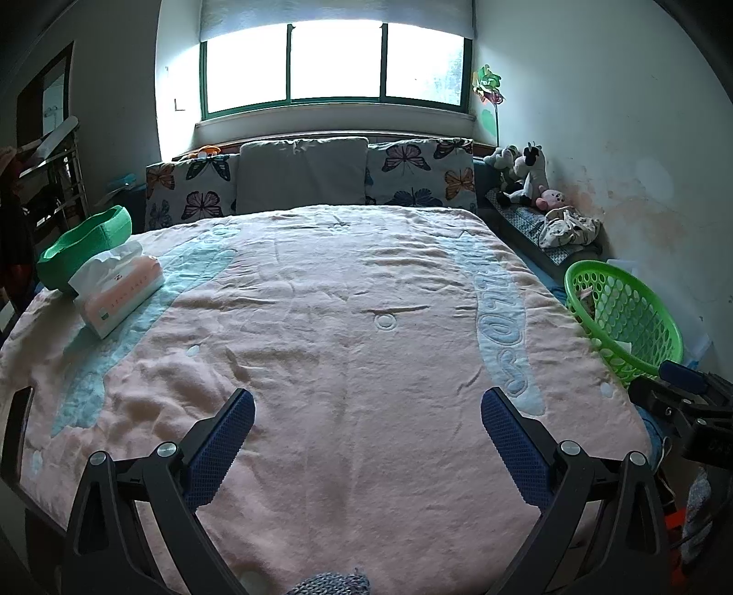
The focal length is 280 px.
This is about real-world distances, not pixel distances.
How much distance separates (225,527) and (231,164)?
4.299ft

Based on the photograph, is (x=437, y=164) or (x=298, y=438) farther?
(x=437, y=164)

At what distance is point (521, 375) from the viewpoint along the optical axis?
0.859 ft

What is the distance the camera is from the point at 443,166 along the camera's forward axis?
3.756 feet

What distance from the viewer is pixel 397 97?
1.643 metres

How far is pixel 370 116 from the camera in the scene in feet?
5.283

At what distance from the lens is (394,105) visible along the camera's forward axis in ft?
5.174

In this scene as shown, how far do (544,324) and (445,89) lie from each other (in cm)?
220.7

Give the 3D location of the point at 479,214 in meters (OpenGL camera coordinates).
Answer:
(0.603, 0.513, -1.336)

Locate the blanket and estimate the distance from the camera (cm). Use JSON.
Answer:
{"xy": [344, 321], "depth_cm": 32.2}

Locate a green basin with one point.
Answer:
[83, 247]

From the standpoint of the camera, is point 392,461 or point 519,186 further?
point 519,186

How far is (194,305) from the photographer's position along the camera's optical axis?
0.345 metres

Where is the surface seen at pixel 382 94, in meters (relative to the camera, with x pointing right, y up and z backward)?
(0.125, 1.598, -1.618)

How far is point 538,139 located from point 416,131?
904mm

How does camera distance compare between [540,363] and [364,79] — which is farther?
[364,79]

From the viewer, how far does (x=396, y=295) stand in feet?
1.188

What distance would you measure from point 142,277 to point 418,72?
2241 millimetres

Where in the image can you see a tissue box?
(119, 289)

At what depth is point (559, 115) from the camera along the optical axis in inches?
34.69
